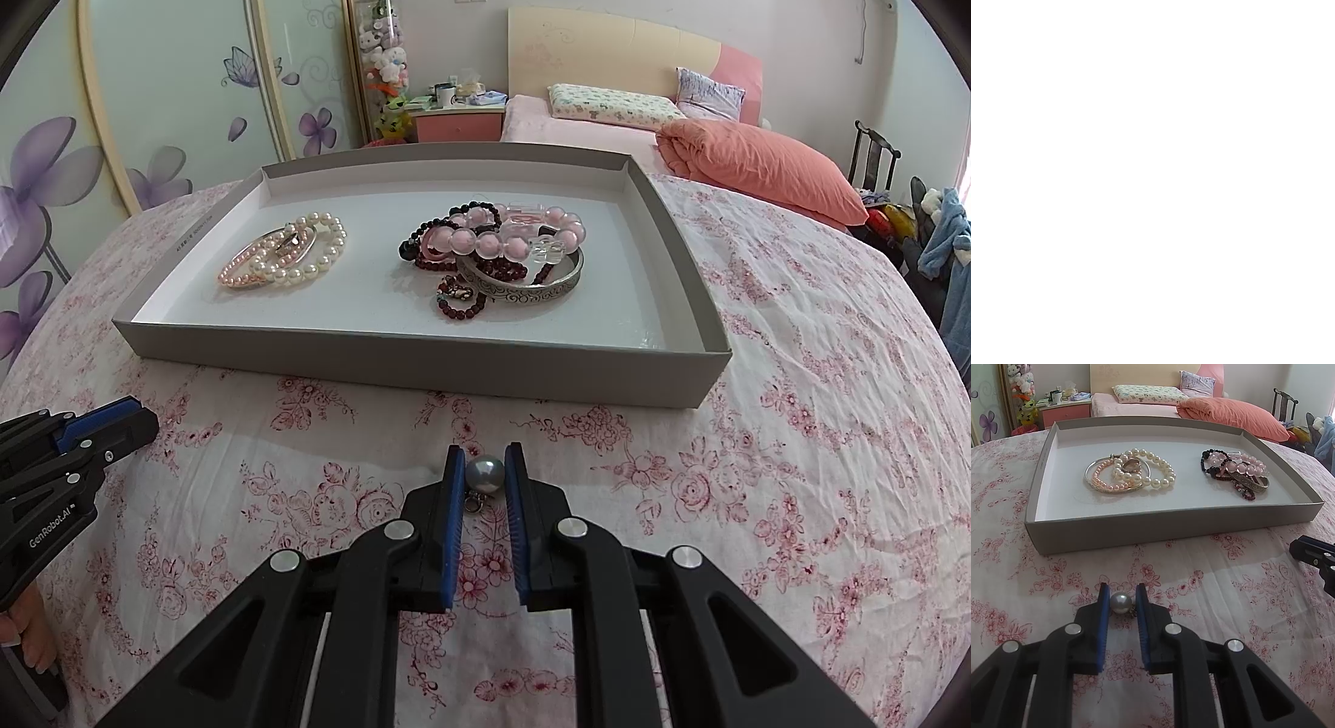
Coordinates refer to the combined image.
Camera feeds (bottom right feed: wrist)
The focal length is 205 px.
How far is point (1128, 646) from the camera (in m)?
0.107
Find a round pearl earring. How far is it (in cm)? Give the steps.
Pixel: (1120, 601)
Edge pixels: (1121, 591), (1121, 614)
Size in pixels = 614 − 591 = 23 px
True size ≈ 1.3 cm
Depth = focal length × true size / size in pixels = 205 × 1.3 / 23 = 11.6 cm
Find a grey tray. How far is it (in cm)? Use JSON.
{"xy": [1173, 527], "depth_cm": 14.1}
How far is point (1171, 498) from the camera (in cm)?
18.8
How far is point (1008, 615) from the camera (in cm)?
11.3
